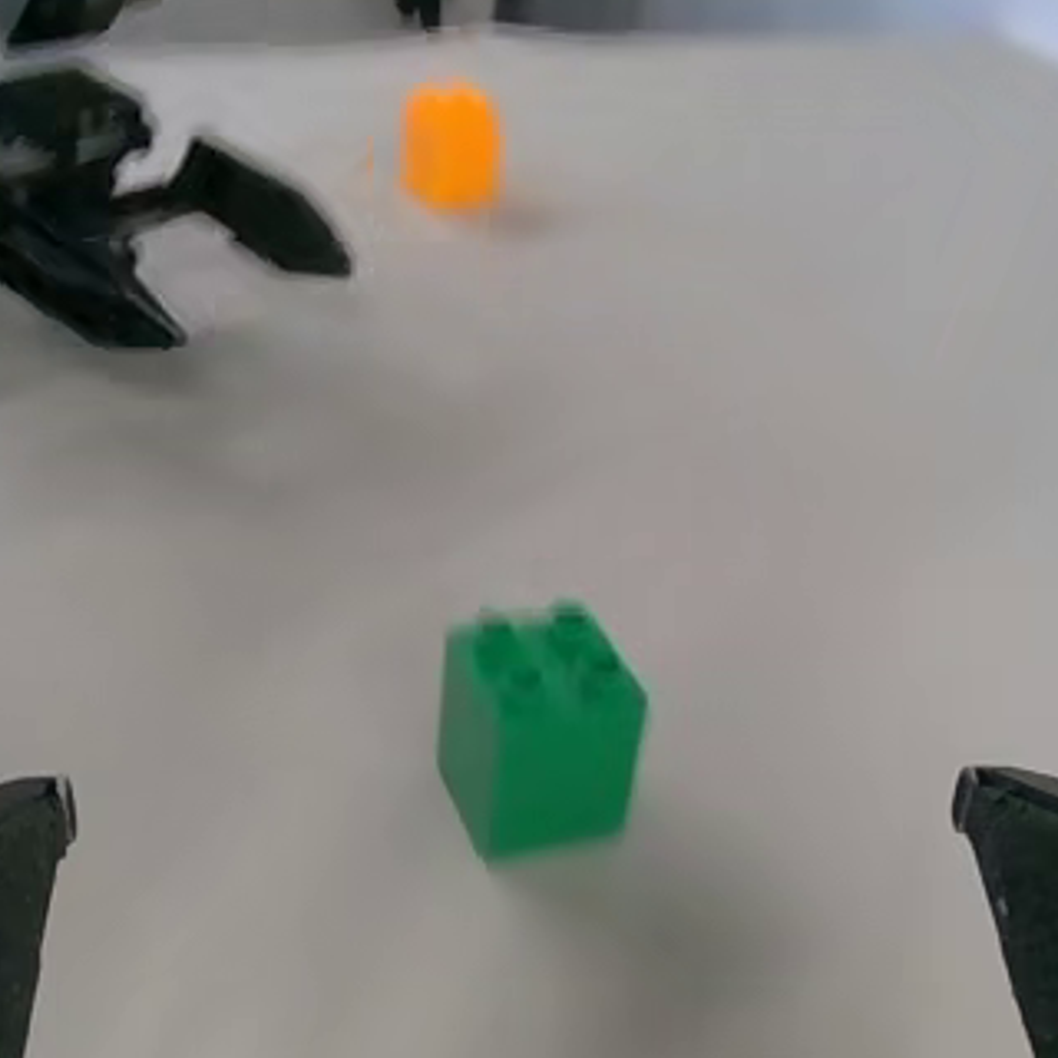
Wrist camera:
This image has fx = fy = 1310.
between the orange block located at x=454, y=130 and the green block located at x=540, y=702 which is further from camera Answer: orange block
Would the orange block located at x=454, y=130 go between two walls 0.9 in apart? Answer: No
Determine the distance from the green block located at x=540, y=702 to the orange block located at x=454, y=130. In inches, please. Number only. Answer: 14.7
